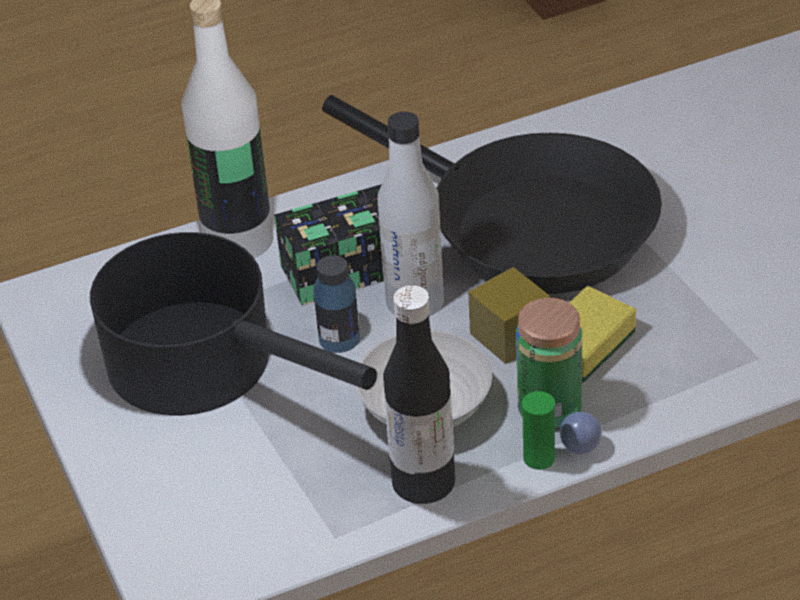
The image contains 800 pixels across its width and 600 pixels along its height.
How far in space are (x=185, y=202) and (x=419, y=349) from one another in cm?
193.9

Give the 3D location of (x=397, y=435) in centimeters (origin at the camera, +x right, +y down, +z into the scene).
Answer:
(-0.2, 12.2, 183.8)

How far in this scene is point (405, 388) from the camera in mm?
1795

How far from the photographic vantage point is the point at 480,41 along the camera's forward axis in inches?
156.97

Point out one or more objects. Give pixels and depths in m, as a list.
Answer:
- bottle (409, 217): 1.987 m

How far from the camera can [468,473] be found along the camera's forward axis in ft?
6.280

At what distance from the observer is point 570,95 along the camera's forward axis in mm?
3839

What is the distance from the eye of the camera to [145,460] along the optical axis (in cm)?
195.0

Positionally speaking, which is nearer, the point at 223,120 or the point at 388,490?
the point at 388,490

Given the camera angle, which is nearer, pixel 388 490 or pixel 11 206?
pixel 388 490

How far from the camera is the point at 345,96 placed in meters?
3.875

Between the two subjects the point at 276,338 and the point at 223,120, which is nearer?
the point at 276,338

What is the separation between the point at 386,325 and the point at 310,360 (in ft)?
0.674

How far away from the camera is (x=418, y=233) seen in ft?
6.570

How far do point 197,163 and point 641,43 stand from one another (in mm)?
2019

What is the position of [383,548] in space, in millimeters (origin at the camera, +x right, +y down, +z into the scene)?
(-15, 226, 1851)

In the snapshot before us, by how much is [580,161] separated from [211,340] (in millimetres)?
509

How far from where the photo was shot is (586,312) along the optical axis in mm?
2025
